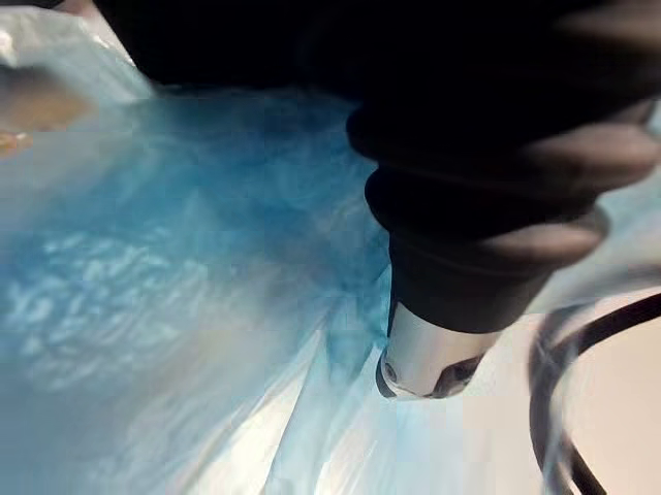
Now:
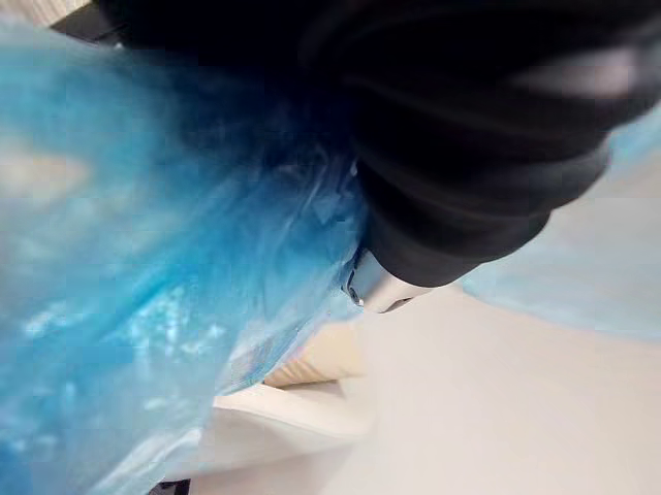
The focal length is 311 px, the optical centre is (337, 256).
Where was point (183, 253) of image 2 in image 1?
moved
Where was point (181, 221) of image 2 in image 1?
moved
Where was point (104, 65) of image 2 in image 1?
moved
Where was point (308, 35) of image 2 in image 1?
on the gripper
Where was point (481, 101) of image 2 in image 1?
on the gripper
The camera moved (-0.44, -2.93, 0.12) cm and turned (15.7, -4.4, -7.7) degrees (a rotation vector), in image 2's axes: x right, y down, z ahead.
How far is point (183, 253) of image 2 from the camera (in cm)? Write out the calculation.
In image 1: it moved, so can't triangulate
Depth by eye ≈ 6.6 cm
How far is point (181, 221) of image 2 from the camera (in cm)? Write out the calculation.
In image 1: it moved, so can't triangulate
Depth by eye ≈ 6.5 cm
